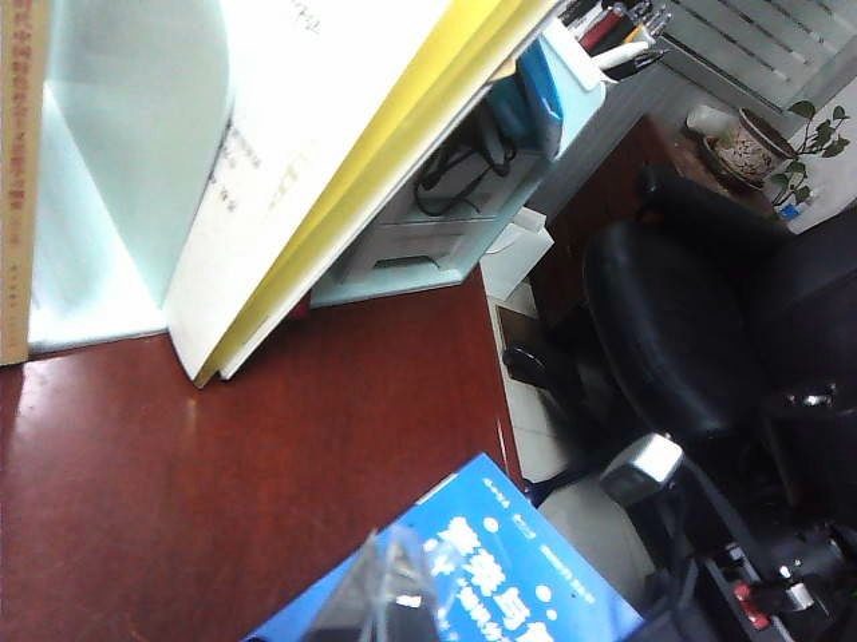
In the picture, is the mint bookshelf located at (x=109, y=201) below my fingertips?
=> No.
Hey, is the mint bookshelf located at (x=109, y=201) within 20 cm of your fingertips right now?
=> no
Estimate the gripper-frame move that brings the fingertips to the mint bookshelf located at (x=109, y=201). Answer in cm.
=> The fingertips will meet the mint bookshelf located at (x=109, y=201) after a gripper-frame move of 18.4 cm to the left, 3.0 cm down and 27.6 cm forward.
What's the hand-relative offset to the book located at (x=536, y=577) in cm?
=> The hand-frame displacement from the fingertips to the book located at (x=536, y=577) is 6.0 cm to the right, 20.2 cm down and 15.8 cm forward.
